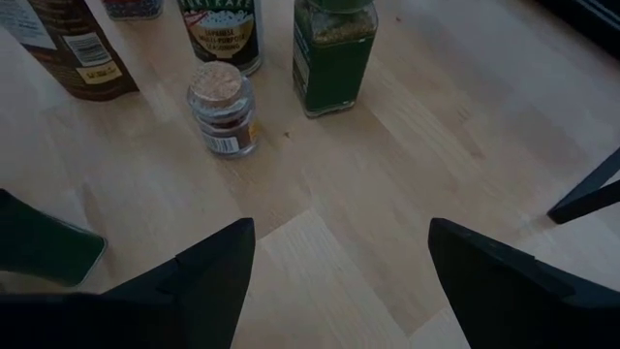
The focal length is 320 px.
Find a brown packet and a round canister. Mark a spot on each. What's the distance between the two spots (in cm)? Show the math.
Brown packet: pixel (73, 48), depth ≈ 20.3 cm
Round canister: pixel (220, 29), depth ≈ 21.7 cm
Difference in the image plane ≈ 9.4 cm
Depth difference = 21.7 - 20.3 = 1.4 cm
Total distance = √(difference in the image plane² + depth difference²) = √(9.4² + 1.4²) = 9.5 cm
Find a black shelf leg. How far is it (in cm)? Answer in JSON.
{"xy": [591, 194], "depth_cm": 20.2}
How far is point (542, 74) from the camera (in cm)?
29.8
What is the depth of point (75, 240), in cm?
17.3
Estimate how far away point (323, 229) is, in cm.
21.4
